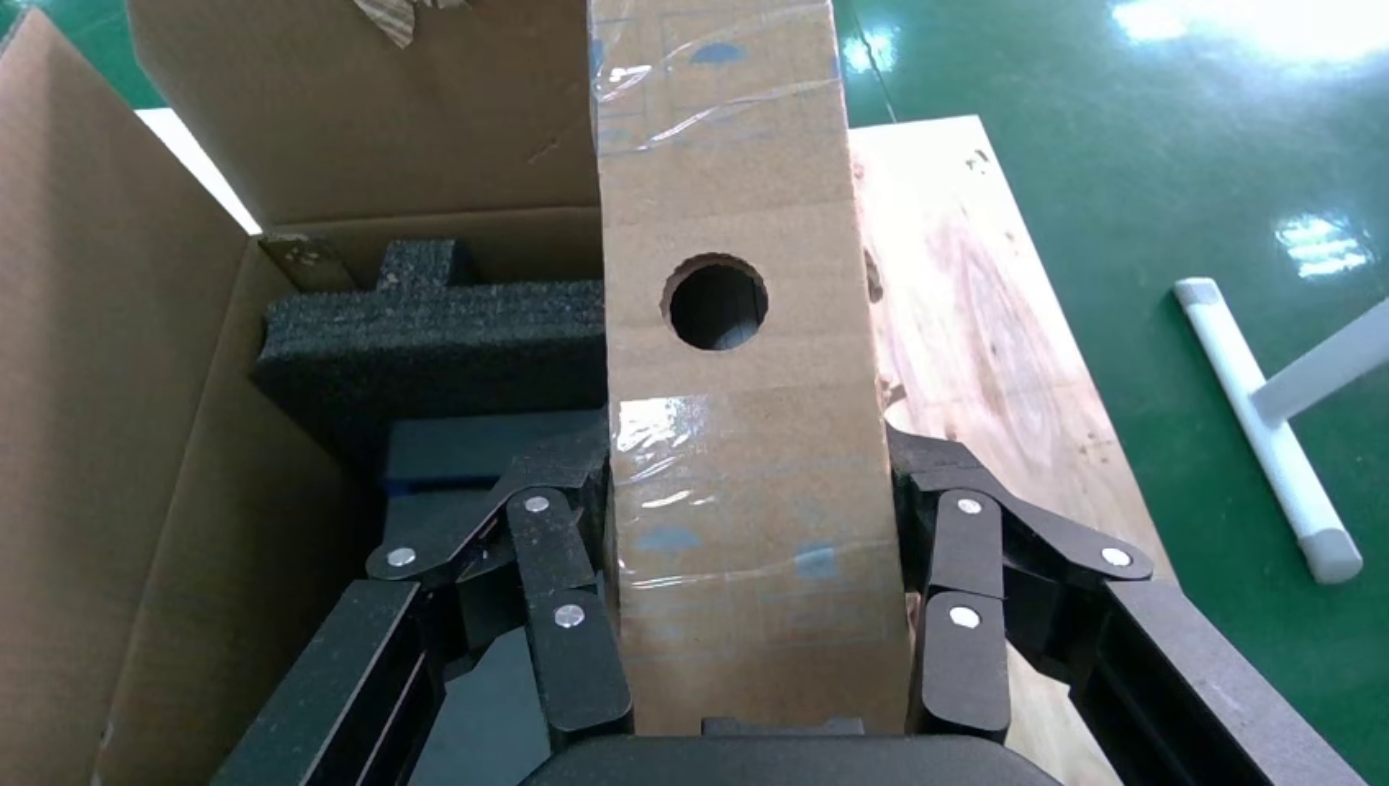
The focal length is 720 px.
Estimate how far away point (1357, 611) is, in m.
1.03
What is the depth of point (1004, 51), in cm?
152.7
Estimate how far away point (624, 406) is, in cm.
13.0
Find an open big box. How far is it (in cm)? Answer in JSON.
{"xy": [99, 493], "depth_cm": 29.4}
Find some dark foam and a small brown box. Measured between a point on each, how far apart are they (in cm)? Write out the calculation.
Dark foam: at (441, 338), depth ≈ 39.0 cm
Small brown box: at (721, 410), depth ≈ 12.9 cm
Difference across the image ≈ 14.9 cm
Depth difference = 39.0 - 12.9 = 26.1 cm
Total distance = √(difference across the image² + depth difference²) = √(14.9² + 26.1²) = 30.1 cm
